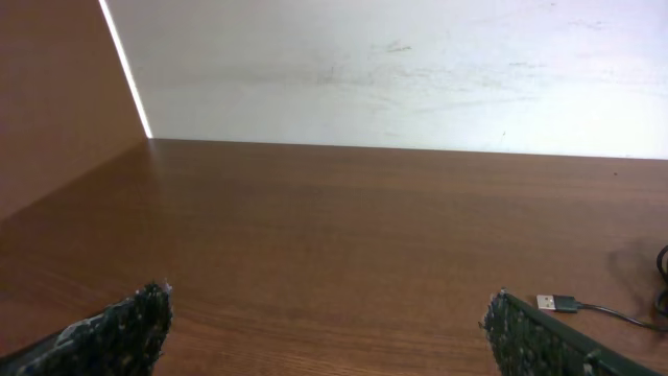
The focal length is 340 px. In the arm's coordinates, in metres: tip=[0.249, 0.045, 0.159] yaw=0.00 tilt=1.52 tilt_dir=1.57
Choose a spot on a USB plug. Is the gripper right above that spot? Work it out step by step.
USB plug: pixel (555, 304)
Spot straight below the gripper: below the picture
Offset right in the picture ~ 0.188 m
Offset up in the picture ~ 0.144 m
Picture right, in the arm's axes = (cos(yaw), sin(yaw)) = (cos(0.00), sin(0.00)) = (1.000, 0.000)
Picture up, in the arm's axes = (-sin(yaw), cos(yaw)) = (0.000, 1.000)
Move = offset right * picture right + offset up * picture up = 0.188 * (1.000, 0.000) + 0.144 * (0.000, 1.000) = (0.188, 0.144) m
Goal = tip + move = (0.249, 0.045) + (0.188, 0.144) = (0.437, 0.189) m
Distance to move = sqrt(0.188**2 + 0.144**2) = 0.237 m
Lined up (within 0.02 m)? 0.237 >= 0.02, so no
